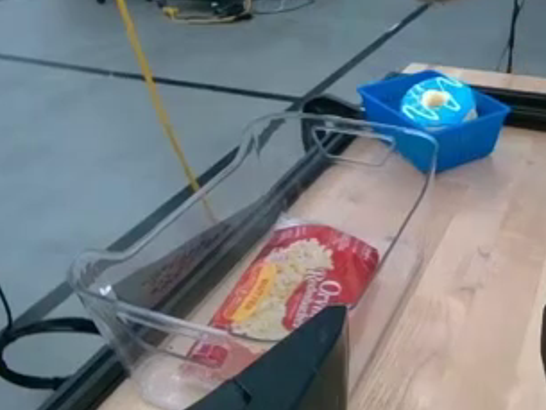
What's the straight distance from pixel (63, 396) over to pixel (323, 47)? In inches, please.
Answer: 133.6 inches
Give me the range from the camera to pixel (534, 260). In inches, please.
Answer: 18.1 inches
camera to pixel (27, 47) distance pls
In inches, please.
Answer: 158.4 inches
What is the range offset of pixel (323, 47) behind pixel (110, 371)? In inches, please.
Answer: 124.6 inches
Length of the straight line joining pixel (110, 371) and pixel (534, 260)? In inches, please.
Answer: 13.3 inches
What's the camera's distance to pixel (196, 67)? In inches, please.
Answer: 136.4 inches
What's the length of the vector from pixel (27, 47) to pixel (196, 67)? In inches, please.
Answer: 48.7 inches
How far does the camera sit from pixel (63, 396)? In inches, please.
Answer: 15.5 inches
